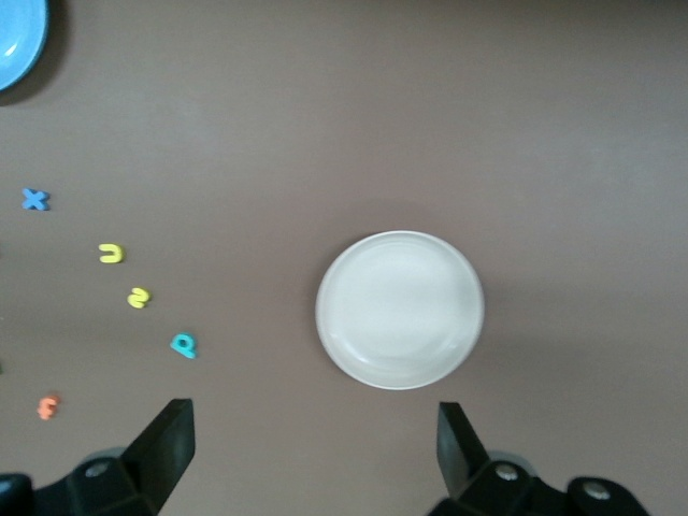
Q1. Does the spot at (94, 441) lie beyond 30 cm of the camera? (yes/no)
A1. Yes.

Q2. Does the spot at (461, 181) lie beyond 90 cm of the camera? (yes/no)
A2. No.

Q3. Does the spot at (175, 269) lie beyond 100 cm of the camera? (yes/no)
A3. No.

